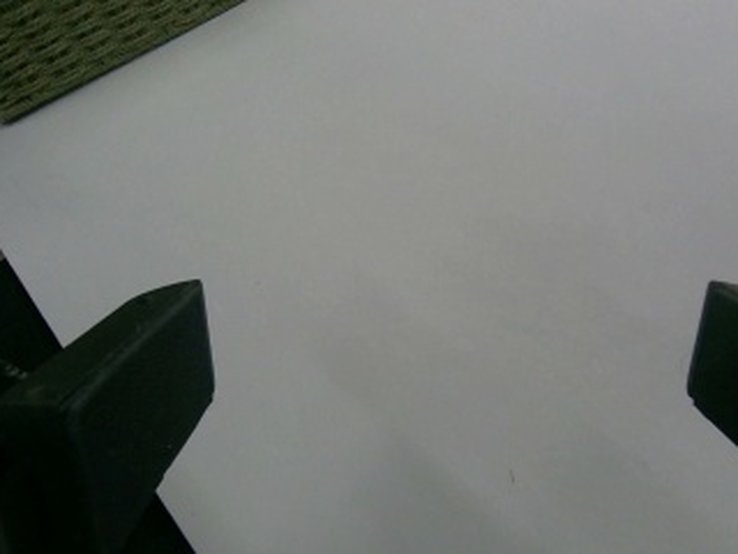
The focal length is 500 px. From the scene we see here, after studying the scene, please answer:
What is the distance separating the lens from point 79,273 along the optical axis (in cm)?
28.1

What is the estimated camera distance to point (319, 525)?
18.7 centimetres

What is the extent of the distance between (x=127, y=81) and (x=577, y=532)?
407 mm

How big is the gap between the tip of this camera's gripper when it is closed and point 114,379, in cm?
6.7

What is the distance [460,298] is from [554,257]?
50 mm

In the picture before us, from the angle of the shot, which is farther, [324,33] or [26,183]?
[324,33]

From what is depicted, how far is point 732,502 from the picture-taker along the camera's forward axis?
165 millimetres

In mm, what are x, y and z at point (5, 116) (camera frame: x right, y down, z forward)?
(-257, -114, 370)

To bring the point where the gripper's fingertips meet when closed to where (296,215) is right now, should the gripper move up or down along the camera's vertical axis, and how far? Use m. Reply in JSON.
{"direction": "up", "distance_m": 0.040}

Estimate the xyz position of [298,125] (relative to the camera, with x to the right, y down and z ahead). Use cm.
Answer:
(-4.4, -9.7, 32.4)

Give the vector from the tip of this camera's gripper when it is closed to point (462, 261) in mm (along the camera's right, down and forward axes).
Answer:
(30, -14, 131)

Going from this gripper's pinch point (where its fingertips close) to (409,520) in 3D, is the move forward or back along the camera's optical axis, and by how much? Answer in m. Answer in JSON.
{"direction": "forward", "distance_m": 0.070}

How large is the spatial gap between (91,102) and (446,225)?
0.287 m

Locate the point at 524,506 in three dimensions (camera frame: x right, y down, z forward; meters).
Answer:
(0.056, 0.083, 0.177)

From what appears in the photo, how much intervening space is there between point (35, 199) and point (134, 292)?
0.383ft

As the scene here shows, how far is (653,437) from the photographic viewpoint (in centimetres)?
18.1

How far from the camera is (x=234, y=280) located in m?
0.261

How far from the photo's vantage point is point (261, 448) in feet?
0.681

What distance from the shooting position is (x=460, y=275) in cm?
23.9

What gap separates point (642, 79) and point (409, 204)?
0.552ft

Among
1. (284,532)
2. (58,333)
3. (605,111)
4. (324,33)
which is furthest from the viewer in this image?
(324,33)

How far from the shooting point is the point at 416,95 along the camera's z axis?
0.322 m

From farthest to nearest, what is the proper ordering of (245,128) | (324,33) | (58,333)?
1. (324,33)
2. (245,128)
3. (58,333)

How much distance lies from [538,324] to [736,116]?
0.177 metres

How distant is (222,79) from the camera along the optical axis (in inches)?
14.49

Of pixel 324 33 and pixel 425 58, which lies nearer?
pixel 425 58

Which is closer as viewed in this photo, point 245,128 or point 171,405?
point 171,405
